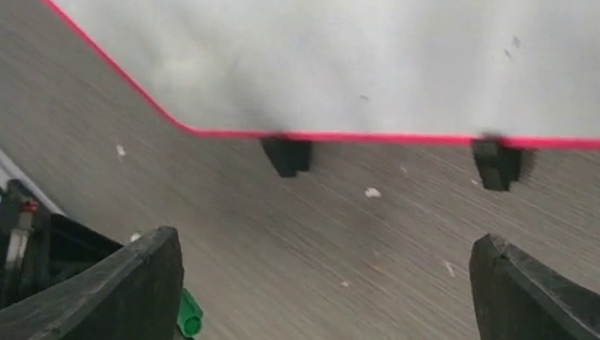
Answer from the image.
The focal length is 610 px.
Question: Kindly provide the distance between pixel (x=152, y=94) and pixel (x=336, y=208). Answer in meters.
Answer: approx. 0.147 m

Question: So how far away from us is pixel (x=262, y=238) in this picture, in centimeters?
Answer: approx. 43.8 cm

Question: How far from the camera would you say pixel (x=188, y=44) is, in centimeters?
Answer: approx. 34.4 cm

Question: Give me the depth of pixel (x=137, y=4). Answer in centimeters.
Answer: approx. 33.2 cm

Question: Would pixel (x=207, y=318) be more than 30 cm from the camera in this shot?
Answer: yes

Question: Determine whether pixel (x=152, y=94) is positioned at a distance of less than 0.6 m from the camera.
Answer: yes

